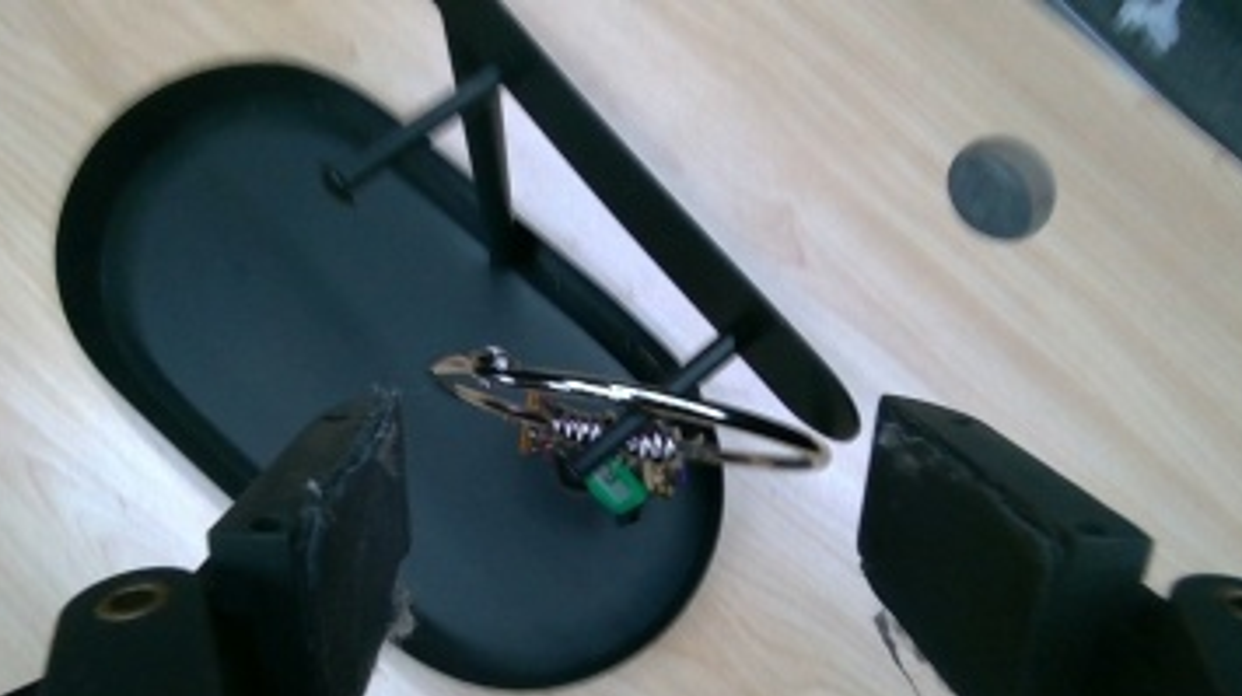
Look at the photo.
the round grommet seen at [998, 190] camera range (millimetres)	348
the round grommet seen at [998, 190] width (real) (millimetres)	50
